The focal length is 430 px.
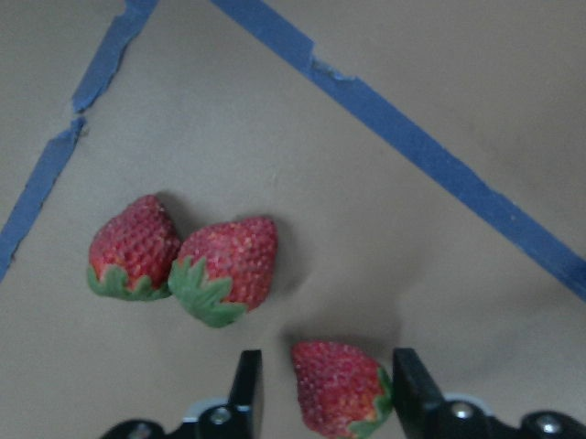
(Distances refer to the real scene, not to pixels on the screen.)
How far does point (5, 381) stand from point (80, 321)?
54 millimetres

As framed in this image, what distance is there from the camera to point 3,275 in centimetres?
17.4

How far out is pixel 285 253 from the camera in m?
0.152

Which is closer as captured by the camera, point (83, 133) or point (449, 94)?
point (449, 94)

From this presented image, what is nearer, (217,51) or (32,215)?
(217,51)

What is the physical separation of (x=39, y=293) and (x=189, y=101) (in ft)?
0.339

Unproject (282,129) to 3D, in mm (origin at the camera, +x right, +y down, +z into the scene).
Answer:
(-4, -30, 140)

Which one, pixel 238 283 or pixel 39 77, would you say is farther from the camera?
pixel 39 77

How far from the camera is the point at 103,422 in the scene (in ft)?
0.612

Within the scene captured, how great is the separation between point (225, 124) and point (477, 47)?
81 millimetres

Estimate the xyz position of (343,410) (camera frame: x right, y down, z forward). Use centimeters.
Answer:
(1.6, 6.0, 13.4)

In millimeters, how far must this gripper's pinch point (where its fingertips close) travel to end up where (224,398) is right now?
45

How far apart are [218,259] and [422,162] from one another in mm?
71

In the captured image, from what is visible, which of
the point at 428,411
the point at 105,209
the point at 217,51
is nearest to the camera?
the point at 428,411

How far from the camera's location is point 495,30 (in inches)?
4.82

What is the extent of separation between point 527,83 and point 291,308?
106 mm

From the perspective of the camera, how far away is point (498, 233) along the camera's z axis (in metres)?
0.137

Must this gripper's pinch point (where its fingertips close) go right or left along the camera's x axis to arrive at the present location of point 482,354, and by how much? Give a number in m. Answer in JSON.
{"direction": "right", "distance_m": 0.054}

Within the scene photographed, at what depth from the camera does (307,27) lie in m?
0.131

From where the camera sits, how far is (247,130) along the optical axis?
0.467 ft

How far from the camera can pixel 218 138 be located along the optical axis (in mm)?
145

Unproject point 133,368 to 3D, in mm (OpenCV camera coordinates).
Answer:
(-67, 61, 176)

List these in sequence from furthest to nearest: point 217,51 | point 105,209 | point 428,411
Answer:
point 105,209 > point 217,51 > point 428,411

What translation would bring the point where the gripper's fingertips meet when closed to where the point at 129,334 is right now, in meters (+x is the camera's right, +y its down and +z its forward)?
(-0.079, -0.012, 0.012)

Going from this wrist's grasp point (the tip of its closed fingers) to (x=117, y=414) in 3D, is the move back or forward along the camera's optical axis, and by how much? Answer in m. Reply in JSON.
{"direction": "forward", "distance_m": 0.024}

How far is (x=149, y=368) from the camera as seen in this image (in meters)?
0.175

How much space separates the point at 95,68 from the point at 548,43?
143 millimetres
